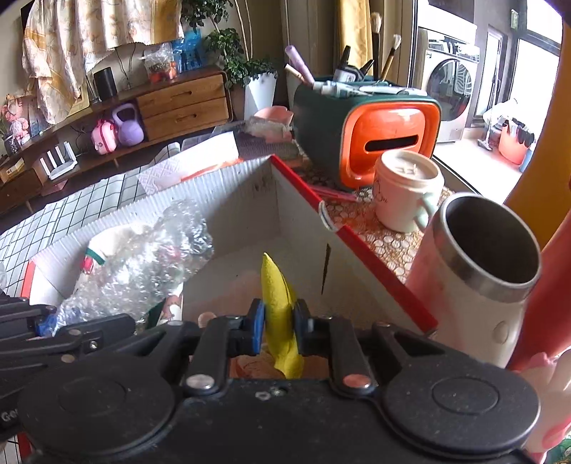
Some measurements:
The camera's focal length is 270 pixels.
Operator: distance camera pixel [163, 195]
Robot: about 22.3 centimetres
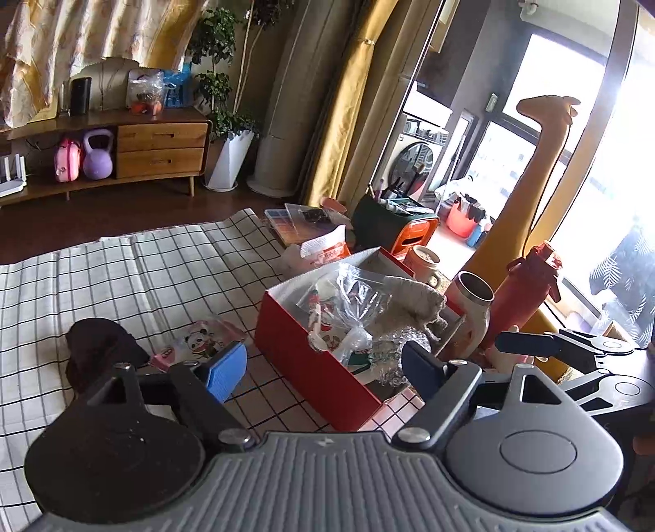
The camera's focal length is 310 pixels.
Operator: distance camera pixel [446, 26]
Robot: about 175.9 centimetres
